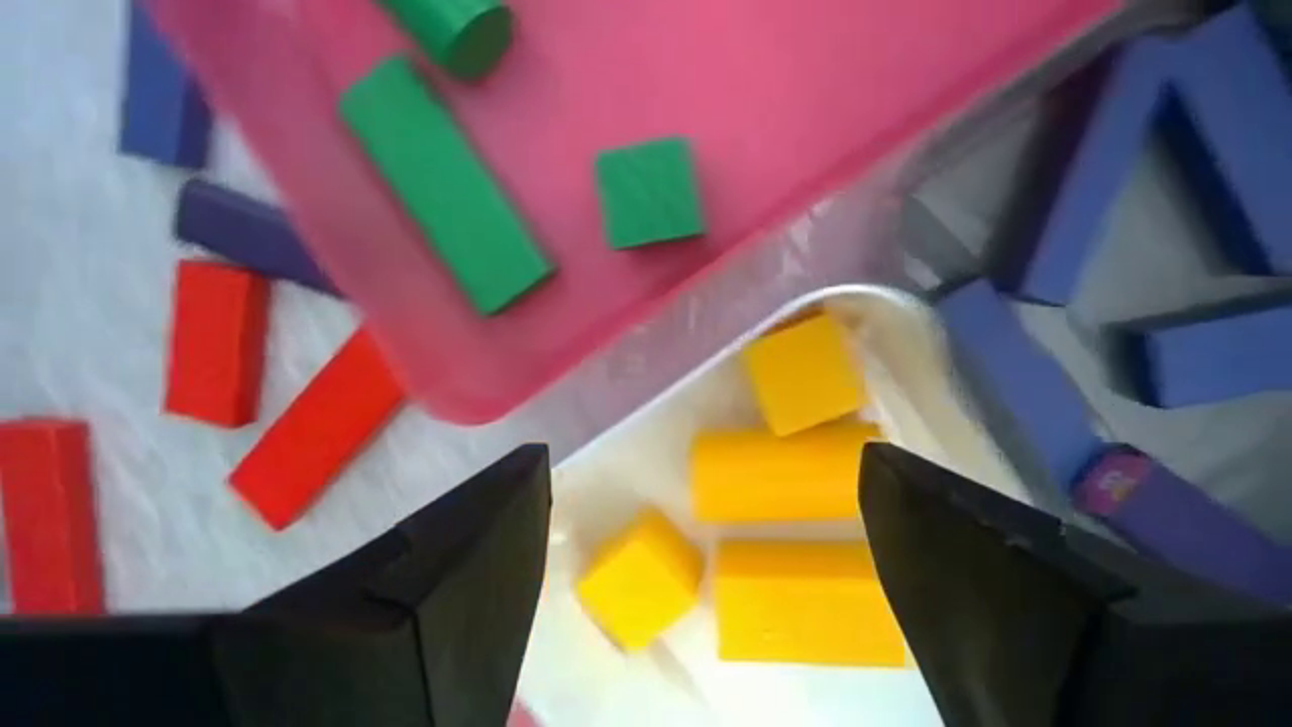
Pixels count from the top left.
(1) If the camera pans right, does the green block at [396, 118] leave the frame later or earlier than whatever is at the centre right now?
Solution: Earlier
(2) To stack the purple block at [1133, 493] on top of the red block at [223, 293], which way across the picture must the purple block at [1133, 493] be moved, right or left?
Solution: Left
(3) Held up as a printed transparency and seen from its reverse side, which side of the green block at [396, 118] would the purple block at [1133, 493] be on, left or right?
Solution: Left
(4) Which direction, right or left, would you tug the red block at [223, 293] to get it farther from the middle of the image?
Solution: Left
